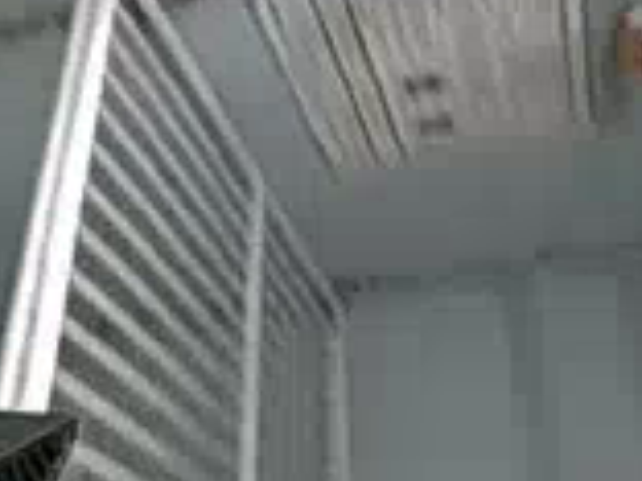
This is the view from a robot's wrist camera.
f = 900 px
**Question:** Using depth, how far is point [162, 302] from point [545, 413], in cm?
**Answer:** Roughly 29.9cm.

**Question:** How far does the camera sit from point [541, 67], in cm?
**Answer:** Roughly 42.1cm from the viewpoint.

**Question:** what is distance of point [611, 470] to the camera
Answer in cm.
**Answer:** 53.3cm.

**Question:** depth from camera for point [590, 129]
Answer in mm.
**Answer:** The camera is 464mm from point [590, 129].

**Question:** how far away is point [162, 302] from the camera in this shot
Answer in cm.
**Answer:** That's 35.7cm.

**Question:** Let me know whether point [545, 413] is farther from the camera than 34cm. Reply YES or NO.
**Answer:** YES

